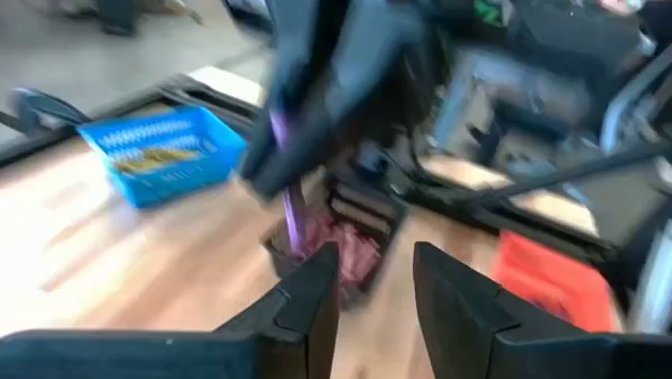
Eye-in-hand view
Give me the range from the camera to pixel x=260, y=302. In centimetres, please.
6.7 cm
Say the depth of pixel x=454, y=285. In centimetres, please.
7.4 cm
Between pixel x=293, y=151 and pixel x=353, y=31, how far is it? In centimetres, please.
4.7 cm
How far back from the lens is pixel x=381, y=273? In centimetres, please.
41.7 cm
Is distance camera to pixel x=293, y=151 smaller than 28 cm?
yes
